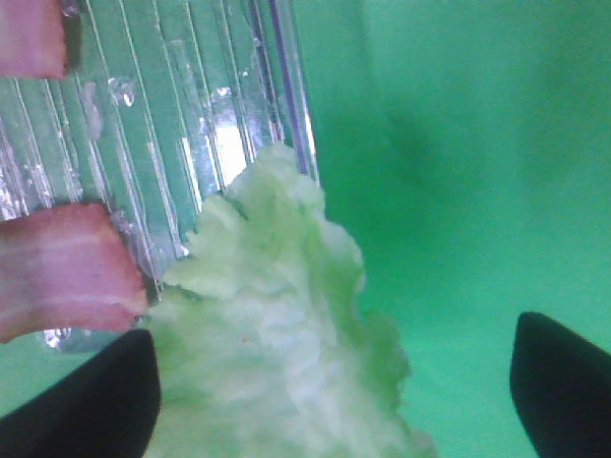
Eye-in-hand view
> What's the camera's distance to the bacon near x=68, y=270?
18.6 cm
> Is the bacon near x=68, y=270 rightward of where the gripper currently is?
nope
